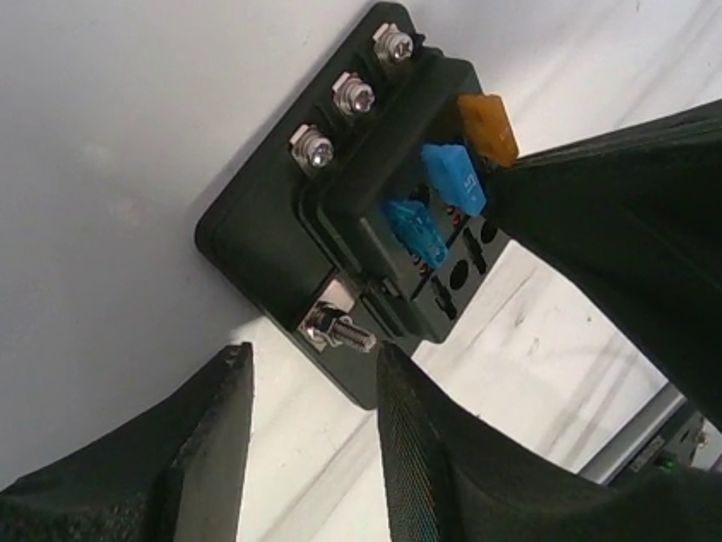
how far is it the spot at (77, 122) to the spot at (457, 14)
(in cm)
About 10.4 cm
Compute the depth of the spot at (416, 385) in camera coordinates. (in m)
About 0.116 m
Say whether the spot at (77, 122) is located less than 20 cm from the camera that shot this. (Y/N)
Y
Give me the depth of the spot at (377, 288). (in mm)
About 155 mm
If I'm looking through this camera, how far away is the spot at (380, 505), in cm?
About 22.1 cm
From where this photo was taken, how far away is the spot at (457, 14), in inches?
About 6.7 in
